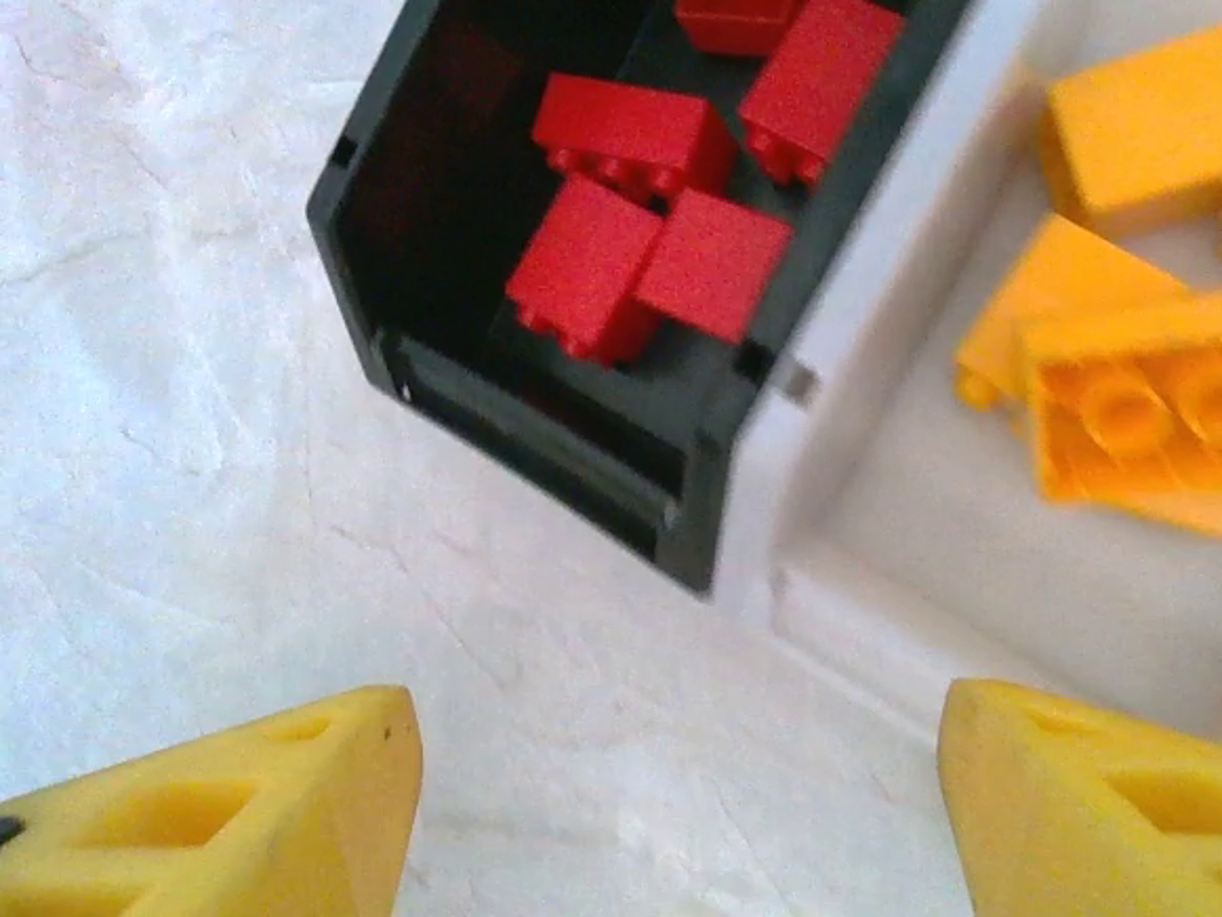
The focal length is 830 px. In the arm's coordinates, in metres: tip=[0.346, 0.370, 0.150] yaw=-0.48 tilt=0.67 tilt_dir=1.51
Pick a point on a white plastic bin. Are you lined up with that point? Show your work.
White plastic bin: pixel (884, 539)
Spot straight below the gripper: (810, 633)
Gap right in the image ≈ 0.013 m
Gap up in the image ≈ 0.020 m
Image right, in the arm's axes = (cos(yaw), sin(yaw)) = (cos(-0.48), sin(-0.48)) = (0.887, -0.462)
Image up, in the arm's axes = (-sin(yaw), cos(yaw)) = (0.462, 0.887)
Move = gap right × image right + gap up × image up = 0.013 × (0.887, -0.462) + 0.020 × (0.462, 0.887) = (0.021, 0.012) m
New position = tip + move = (0.346, 0.370) + (0.021, 0.012) = (0.367, 0.382) m
Length of the move = √(0.021² + 0.012²) = 0.024 m
Lined up (within 0.02 m)? 0.024 ≥ 0.02, so no
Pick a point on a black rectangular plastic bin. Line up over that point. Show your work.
Black rectangular plastic bin: pixel (526, 434)
Spot straight below the gripper: (810, 633)
Gap right in the image ≈ -0.070 m
Gap up in the image ≈ 0.048 m
Image right, in the arm's axes = (cos(yaw), sin(yaw)) = (cos(-0.48), sin(-0.48)) = (0.887, -0.462)
Image up, in the arm's axes = (-sin(yaw), cos(yaw)) = (0.462, 0.887)
Move = gap right × image right + gap up × image up = -0.070 × (0.887, -0.462) + 0.048 × (0.462, 0.887) = (-0.040, 0.075) m
New position = tip + move = (0.346, 0.370) + (-0.040, 0.075) = (0.306, 0.445) m
Length of the move = √((-0.040)² + 0.075²) = 0.085 m
Lined up already (within 0.02 m)? 0.085 ≥ 0.02, so no
